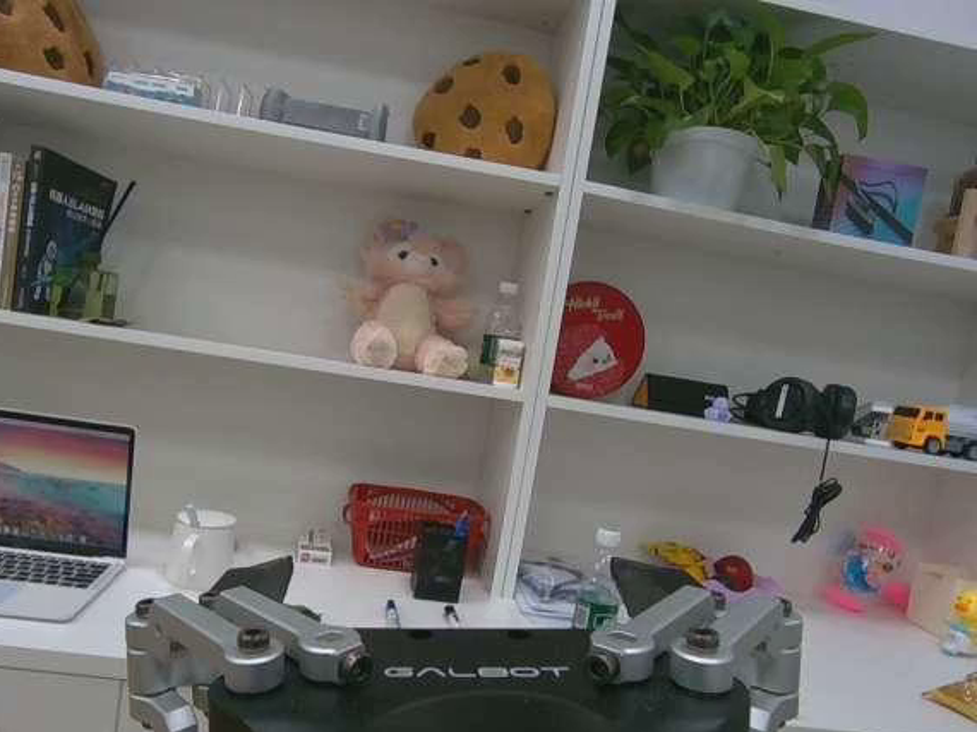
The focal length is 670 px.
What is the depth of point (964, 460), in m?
1.230
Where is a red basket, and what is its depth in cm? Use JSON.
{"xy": [384, 515], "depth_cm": 113.7}
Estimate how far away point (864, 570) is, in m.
1.334
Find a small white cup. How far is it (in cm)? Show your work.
Location: (201, 558)
Endpoints: (171, 544), (232, 556)
Size in pixels = √((232 − 171)² + (556 − 544)²) = 62 px
Actual size ≈ 8.5 cm
Depth = focal length × actual size ÷ size in pixels = 670 × 8.5 ÷ 62 = 91.9 cm
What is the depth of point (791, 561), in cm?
142.2
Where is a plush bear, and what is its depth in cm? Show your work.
Location: (407, 304)
Endpoints: (352, 291), (468, 303)
Size in pixels = √((468 − 352)² + (303 − 291)²) = 117 px
Actual size ≈ 20.6 cm
Depth = focal length × actual size ÷ size in pixels = 670 × 20.6 ÷ 117 = 118.0 cm
